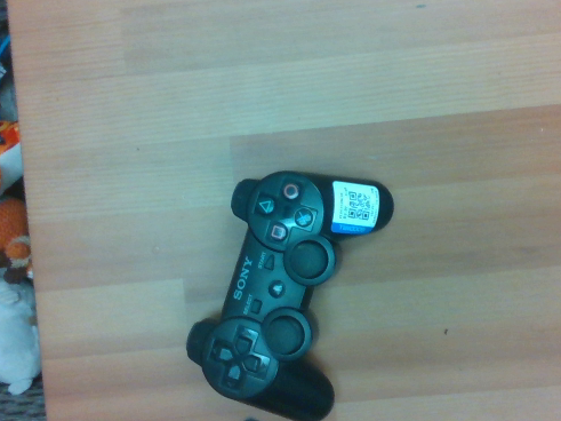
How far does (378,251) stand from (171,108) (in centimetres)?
15.4

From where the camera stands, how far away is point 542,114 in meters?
0.419

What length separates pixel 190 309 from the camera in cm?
43.1

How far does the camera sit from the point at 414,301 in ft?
1.398

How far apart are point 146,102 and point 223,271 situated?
0.374ft

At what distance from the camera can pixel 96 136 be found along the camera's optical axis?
0.428 m

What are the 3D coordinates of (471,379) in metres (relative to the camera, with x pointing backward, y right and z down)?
(-0.427, 0.116, 0.103)

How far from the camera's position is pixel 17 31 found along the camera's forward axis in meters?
0.429

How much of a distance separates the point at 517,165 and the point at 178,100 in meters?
0.211

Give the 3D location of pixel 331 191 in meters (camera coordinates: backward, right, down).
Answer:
(-0.391, 0.029, -0.011)

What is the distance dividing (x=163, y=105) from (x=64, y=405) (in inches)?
7.62

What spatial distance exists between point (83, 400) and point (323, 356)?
0.150 meters

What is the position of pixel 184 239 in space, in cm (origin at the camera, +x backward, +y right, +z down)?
(-42.9, -5.9, 1.8)

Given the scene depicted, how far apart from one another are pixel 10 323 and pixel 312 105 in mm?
639

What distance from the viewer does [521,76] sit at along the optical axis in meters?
0.419

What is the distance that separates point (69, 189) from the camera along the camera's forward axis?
0.430 m

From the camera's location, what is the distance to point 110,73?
42.6 centimetres

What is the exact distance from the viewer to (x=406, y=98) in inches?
16.60
